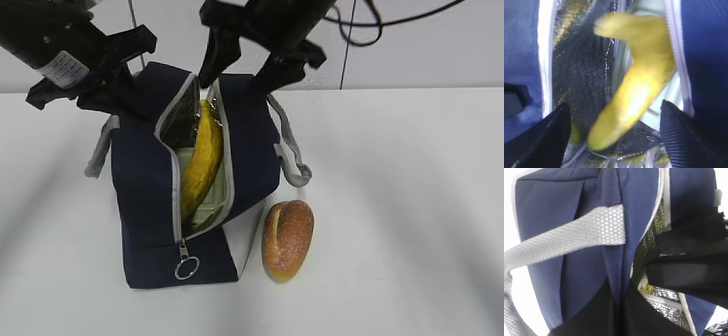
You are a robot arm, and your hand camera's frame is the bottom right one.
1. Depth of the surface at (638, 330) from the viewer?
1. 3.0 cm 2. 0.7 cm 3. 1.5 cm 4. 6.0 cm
4. 6.0 cm
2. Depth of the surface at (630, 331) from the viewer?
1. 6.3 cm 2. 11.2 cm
1. 6.3 cm
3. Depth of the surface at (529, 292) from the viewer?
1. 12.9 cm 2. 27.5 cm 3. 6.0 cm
2. 27.5 cm
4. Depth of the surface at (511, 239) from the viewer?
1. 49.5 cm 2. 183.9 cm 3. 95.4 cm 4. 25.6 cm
4. 25.6 cm
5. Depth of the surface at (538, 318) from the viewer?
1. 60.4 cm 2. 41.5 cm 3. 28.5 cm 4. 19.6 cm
3. 28.5 cm
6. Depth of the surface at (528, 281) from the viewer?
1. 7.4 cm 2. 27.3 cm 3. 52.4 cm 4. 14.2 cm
2. 27.3 cm
